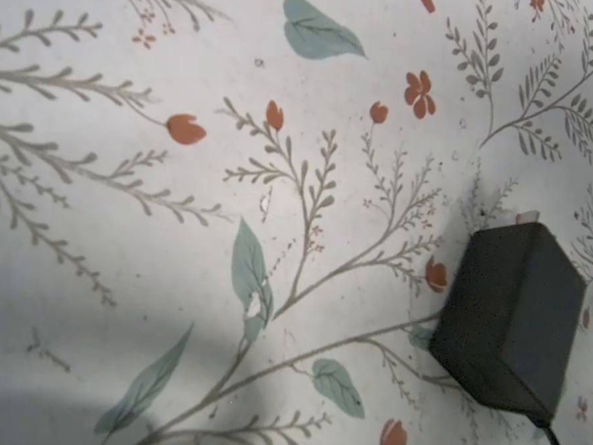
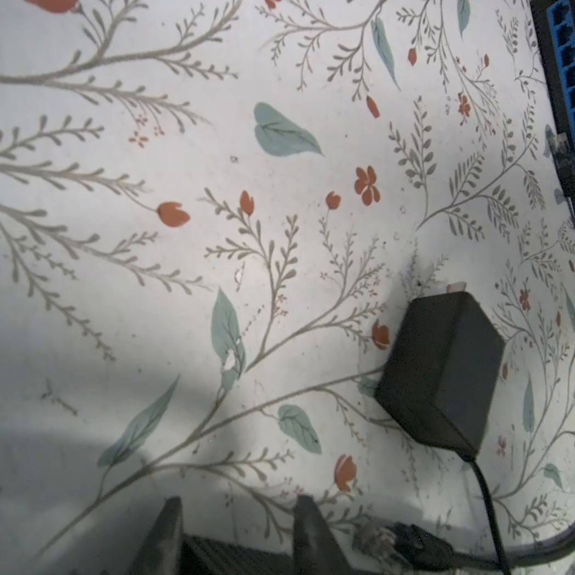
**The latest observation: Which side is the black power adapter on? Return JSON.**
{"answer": "right"}

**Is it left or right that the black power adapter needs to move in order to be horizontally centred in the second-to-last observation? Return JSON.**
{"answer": "left"}

